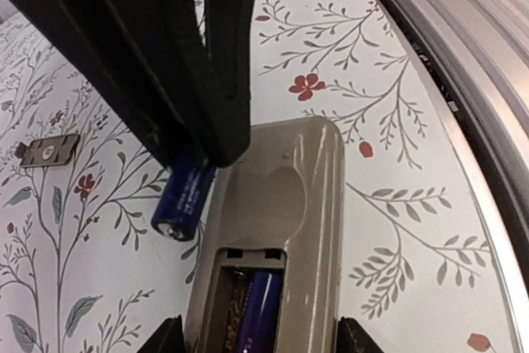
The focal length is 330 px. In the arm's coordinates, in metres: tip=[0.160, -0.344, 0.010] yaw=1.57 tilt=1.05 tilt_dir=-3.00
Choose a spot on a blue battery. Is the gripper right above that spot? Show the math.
Blue battery: pixel (176, 216)
Where the gripper would land: (260, 334)
Gap right in the image: about -0.006 m
Gap up in the image: about 0.020 m
Image right, in the arm's axes = (cos(yaw), sin(yaw)) = (cos(1.57), sin(1.57)) = (0.001, 1.000)
Image up, in the arm's axes = (-sin(yaw), cos(yaw)) = (-1.000, 0.001)
Move = gap right * image right + gap up * image up = -0.006 * (0.001, 1.000) + 0.020 * (-1.000, 0.001) = (-0.020, -0.006) m
New position = tip + move = (0.160, -0.344) + (-0.020, -0.006) = (0.140, -0.350) m
Length of the move = sqrt((-0.020)^2 + (-0.006)^2) = 0.021 m
Lined up (within 0.02 m)? 0.021 >= 0.02, so no
